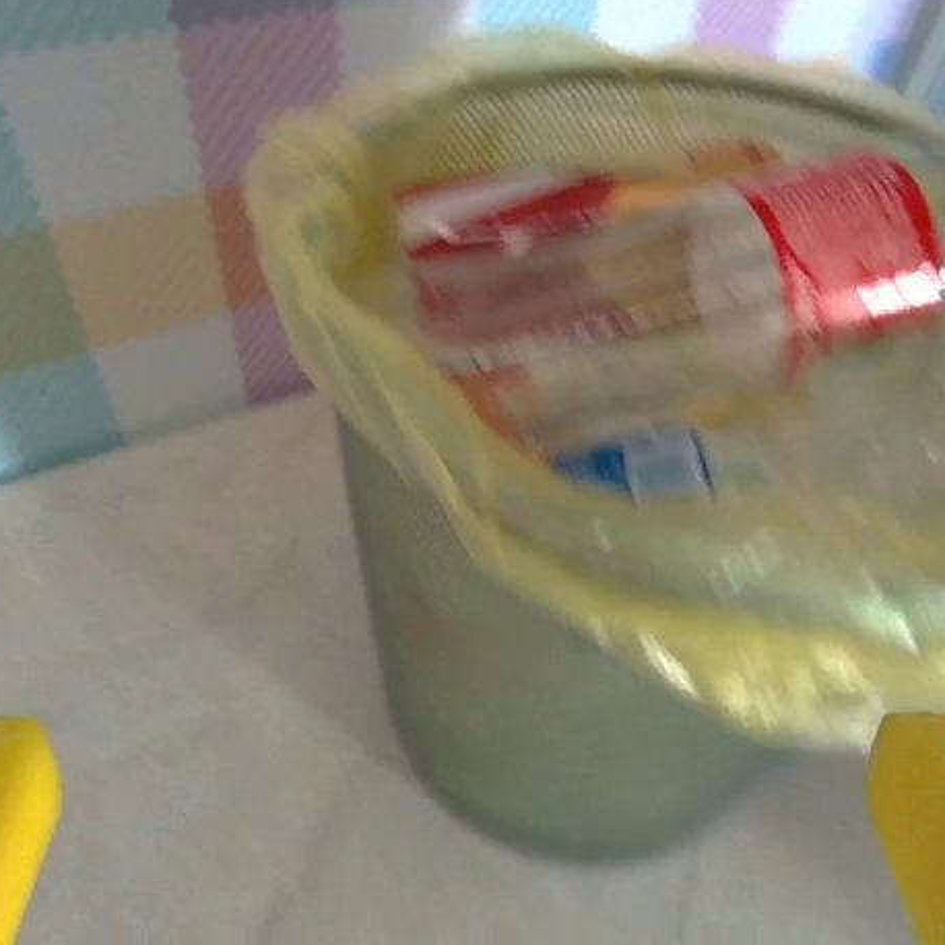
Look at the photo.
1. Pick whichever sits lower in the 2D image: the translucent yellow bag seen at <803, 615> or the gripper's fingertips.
the gripper's fingertips
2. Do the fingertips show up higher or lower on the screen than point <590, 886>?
higher
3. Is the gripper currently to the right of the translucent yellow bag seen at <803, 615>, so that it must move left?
no
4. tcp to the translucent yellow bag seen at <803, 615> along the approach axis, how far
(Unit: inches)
2.6 in
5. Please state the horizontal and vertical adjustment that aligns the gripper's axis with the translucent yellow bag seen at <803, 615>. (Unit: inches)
right by 2.8 in; down by 1.2 in
